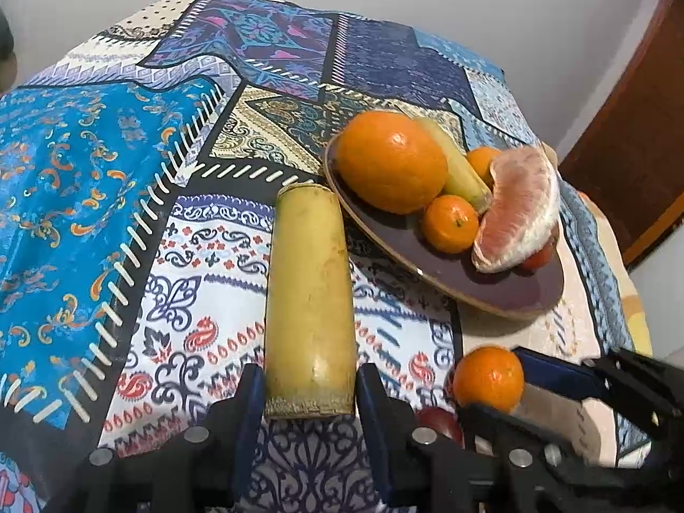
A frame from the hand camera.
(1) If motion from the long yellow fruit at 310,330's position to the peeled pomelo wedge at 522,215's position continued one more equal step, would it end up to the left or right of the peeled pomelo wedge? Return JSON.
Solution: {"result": "right"}
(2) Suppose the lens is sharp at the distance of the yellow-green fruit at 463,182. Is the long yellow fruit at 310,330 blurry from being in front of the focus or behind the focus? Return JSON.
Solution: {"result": "in front of the focus"}
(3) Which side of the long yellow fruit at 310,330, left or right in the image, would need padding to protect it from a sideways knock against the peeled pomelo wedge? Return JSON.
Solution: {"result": "right"}
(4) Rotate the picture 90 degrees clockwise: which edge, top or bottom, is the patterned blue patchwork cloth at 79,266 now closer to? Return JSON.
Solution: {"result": "top"}
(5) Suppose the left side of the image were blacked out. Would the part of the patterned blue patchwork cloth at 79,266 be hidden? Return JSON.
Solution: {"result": "yes"}
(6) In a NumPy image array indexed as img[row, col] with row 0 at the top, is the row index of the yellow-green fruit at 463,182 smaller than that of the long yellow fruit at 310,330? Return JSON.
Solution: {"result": "yes"}
